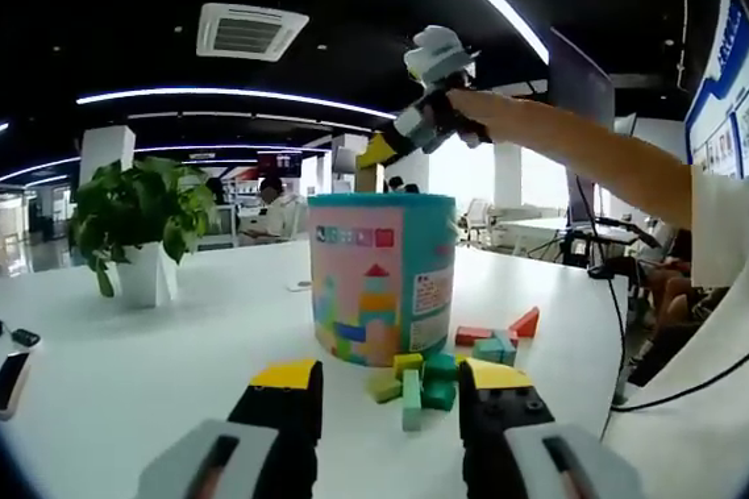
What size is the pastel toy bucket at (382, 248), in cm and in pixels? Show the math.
Real size ≈ 17.1 cm
Opposite edges: (312, 279), (452, 279)
Size in pixels = 452 - 312 = 140 px
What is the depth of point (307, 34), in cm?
245.8
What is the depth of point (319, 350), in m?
0.34
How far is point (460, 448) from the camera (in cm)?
18.1
